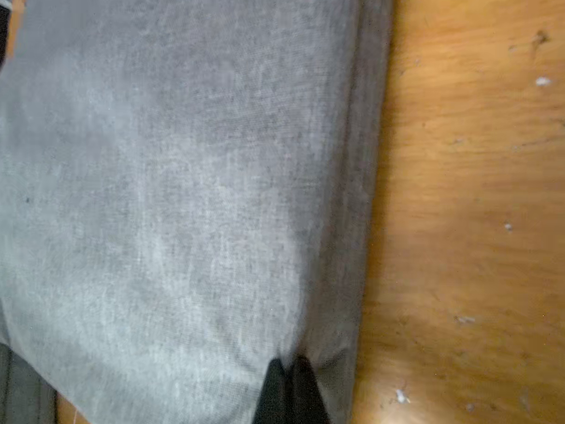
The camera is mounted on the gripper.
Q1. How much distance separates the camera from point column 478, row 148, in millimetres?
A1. 96mm

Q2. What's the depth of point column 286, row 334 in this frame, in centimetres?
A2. 9.5cm

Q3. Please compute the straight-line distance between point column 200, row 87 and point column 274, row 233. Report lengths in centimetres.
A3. 5.0cm

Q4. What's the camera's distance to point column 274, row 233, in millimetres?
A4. 94mm

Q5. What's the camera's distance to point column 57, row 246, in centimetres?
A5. 14.2cm

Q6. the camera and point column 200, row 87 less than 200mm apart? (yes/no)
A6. yes

